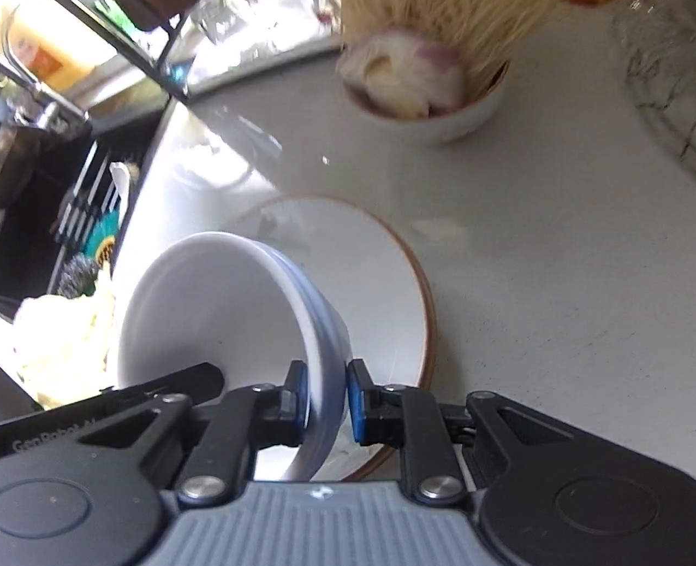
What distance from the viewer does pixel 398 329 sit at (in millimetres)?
216

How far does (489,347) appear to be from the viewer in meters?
0.233

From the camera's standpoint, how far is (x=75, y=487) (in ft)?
0.153

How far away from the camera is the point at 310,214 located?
10.01 inches

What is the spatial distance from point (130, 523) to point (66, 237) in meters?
0.695

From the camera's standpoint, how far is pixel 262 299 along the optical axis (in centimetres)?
17.0

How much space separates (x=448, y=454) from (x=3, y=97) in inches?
50.15

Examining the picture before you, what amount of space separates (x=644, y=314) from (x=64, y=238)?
0.759 m

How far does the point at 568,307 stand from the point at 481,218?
83mm

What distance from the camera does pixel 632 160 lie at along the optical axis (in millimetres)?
221

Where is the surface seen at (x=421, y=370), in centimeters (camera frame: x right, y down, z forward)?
(3.6, 4.2, 19.1)

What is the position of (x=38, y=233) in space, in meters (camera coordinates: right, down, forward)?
(-0.805, -0.126, 0.826)

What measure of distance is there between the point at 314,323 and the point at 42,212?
42.21 inches

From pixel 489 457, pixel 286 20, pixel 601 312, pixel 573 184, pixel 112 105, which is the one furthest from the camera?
pixel 112 105

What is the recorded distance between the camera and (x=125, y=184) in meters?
0.557

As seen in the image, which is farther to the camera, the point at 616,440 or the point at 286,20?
the point at 286,20

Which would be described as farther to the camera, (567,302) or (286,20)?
(286,20)

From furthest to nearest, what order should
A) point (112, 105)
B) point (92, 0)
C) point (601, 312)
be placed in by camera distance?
point (112, 105) > point (92, 0) > point (601, 312)

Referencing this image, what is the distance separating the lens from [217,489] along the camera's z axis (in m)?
0.054

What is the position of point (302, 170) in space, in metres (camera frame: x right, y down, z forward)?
(-0.038, -0.095, 0.334)

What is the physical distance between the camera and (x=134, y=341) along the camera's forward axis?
0.547 feet

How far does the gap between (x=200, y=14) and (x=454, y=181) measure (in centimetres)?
36.1
